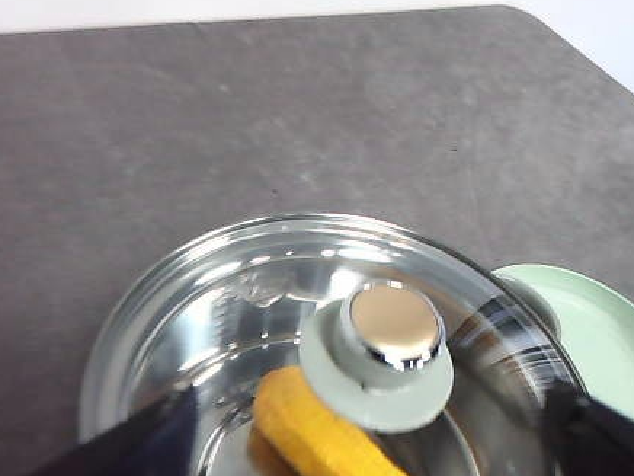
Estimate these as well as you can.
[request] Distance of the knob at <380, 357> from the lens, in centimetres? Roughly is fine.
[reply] About 26 centimetres
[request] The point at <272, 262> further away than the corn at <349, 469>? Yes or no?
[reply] Yes
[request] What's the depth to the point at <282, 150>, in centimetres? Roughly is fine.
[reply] About 66 centimetres
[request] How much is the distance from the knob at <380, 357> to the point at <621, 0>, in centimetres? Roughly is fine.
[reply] About 116 centimetres
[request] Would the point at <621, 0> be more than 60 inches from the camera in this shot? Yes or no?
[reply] No
